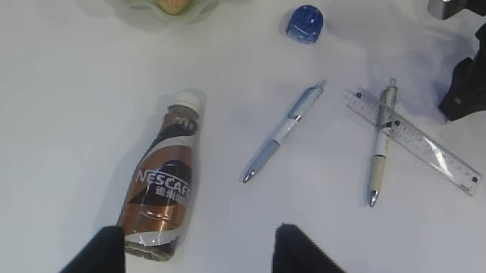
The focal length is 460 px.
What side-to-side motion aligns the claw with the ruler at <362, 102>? right 0.183 m
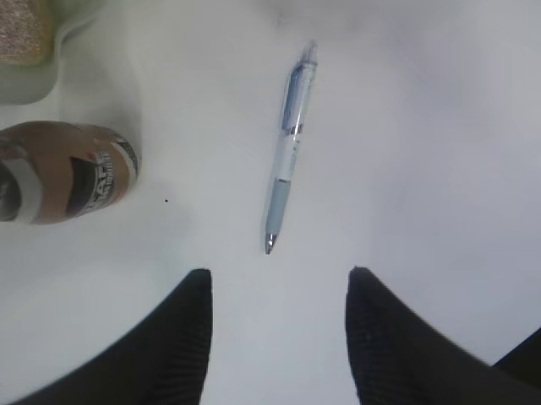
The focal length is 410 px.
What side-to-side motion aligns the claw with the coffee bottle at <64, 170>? left 0.108 m
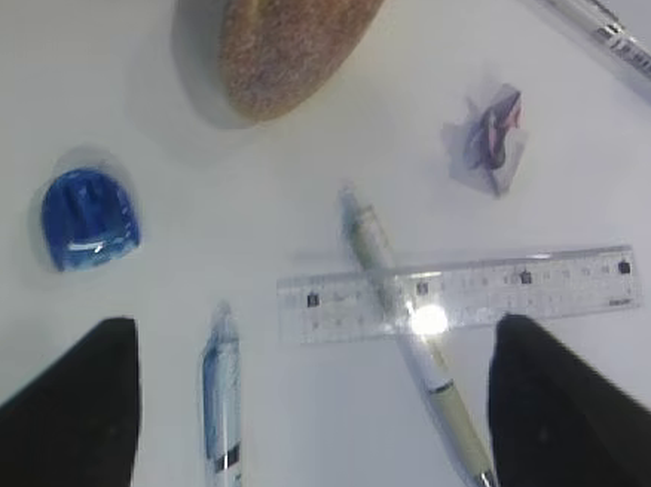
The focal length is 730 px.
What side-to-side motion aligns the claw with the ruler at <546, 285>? right 0.108 m
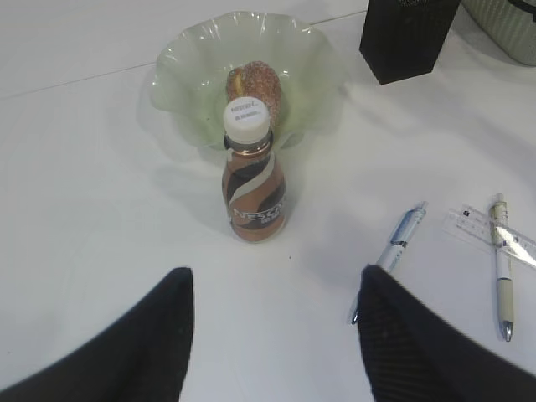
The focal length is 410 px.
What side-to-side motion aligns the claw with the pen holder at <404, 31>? right 0.143 m
